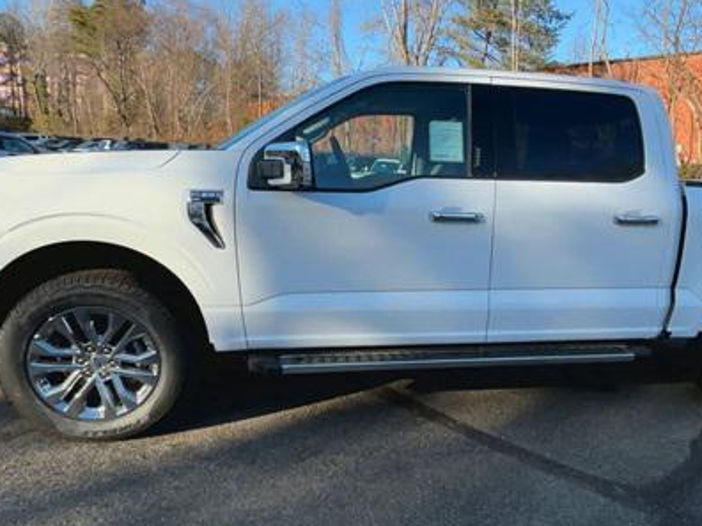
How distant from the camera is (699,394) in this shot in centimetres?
410

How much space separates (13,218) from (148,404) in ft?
3.87

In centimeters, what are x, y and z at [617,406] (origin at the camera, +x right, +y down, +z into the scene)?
(181, 98, 392)

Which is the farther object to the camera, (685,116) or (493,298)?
(685,116)

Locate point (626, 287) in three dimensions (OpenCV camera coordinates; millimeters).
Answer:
(1696, 154, 3534)

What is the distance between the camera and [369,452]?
3370 millimetres

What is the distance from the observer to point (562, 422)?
3679mm

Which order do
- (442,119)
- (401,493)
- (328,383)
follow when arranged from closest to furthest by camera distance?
(401,493)
(442,119)
(328,383)

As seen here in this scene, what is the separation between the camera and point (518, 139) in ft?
11.3

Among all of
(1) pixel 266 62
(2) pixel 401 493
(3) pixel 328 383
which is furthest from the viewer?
(1) pixel 266 62

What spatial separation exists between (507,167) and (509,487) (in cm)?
174

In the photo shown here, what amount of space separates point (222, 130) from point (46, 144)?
16.9 metres

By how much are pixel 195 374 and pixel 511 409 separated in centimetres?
196

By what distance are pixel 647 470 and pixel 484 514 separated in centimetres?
105

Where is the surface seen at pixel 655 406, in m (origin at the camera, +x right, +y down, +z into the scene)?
(2.08, 0.99, 3.91)

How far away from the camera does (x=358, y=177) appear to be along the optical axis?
343cm

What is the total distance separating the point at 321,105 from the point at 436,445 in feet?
6.63

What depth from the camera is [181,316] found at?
3563 mm

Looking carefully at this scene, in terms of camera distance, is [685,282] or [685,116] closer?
[685,282]

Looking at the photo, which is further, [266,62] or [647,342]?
[266,62]

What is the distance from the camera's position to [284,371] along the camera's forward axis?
11.1 feet

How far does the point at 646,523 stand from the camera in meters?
2.63

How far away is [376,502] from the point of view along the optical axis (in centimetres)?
289
